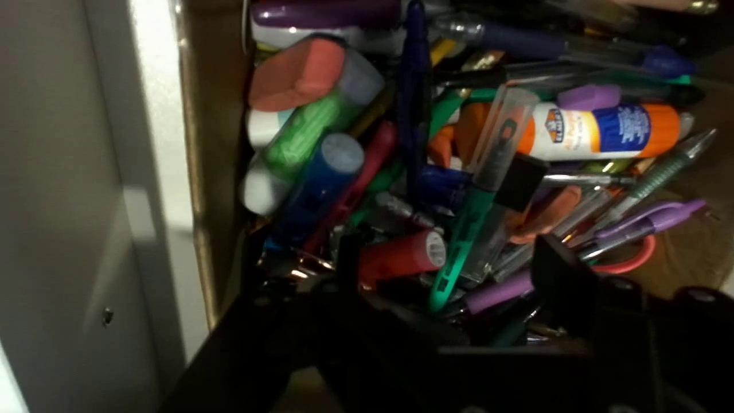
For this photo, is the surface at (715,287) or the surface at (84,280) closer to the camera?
surface at (84,280)
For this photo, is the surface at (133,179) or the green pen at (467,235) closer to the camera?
green pen at (467,235)
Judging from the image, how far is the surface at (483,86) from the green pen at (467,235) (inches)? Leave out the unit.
2.4
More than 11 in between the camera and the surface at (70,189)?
No
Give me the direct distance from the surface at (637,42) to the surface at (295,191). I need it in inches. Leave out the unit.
6.2
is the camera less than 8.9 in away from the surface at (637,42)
Yes
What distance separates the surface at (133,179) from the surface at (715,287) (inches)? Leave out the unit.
11.5
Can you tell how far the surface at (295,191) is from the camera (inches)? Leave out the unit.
6.6
